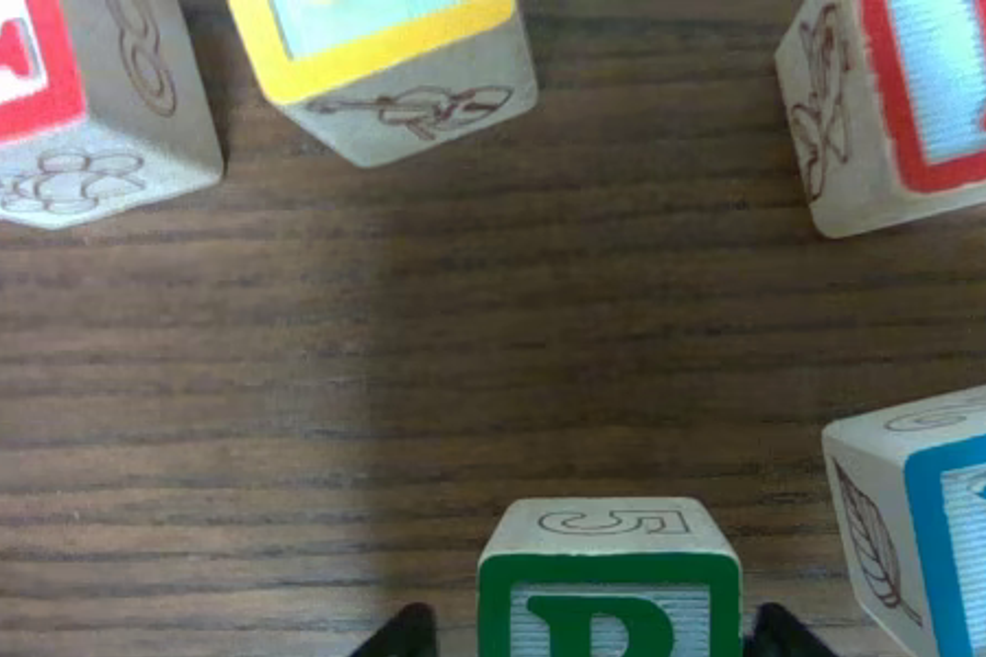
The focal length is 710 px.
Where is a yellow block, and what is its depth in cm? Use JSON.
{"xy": [296, 79], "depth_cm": 7.7}
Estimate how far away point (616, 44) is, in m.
0.106
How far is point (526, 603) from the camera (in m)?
0.079
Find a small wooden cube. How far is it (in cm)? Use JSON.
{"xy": [608, 570], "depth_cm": 7.8}
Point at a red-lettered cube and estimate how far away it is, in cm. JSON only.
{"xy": [962, 97], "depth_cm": 7.7}
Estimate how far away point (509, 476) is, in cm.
11.0
